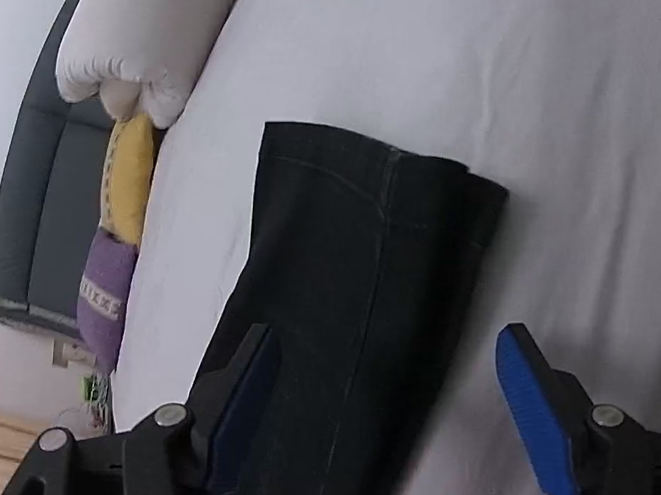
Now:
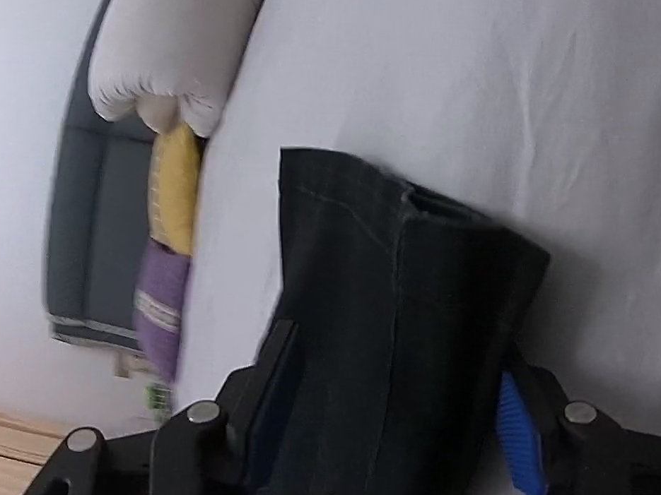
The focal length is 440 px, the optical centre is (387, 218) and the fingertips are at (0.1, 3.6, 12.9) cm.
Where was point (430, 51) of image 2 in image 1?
[397, 42]
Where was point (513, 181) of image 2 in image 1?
[473, 142]
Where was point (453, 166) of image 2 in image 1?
[423, 132]
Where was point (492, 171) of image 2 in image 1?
[455, 135]
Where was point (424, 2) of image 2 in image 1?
[396, 4]
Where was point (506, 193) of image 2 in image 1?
[467, 151]
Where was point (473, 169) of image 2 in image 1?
[439, 134]
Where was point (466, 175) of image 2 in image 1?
[434, 139]
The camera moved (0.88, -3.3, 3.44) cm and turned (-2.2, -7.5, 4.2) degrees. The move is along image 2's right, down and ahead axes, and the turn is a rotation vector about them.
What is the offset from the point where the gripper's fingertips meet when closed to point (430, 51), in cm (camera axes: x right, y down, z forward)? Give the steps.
Same point in image 1: (397, 42)
Lens distortion: too large to triangulate
Depth ≈ 20.6 cm
Right of the camera ≈ 2.1 cm
Down from the camera ≈ -8.3 cm
From the fingertips = (right, down, depth) - fingertips = (2.1, -8.3, 20.6) - (0.1, 3.6, 12.9) = (2.0, -11.9, 7.7) cm
Is that point where the fingertips would close? no
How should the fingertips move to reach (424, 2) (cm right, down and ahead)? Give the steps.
Same point in image 1: (396, 4)
Lens distortion: too large to triangulate
Depth ≈ 22.0 cm
Right of the camera ≈ 2.0 cm
Down from the camera ≈ -11.9 cm
From the fingertips = (right, down, depth) - fingertips = (2.0, -11.9, 22.0) - (0.1, 3.6, 12.9) = (1.9, -15.5, 9.1) cm
Is that point where the fingertips would close? no
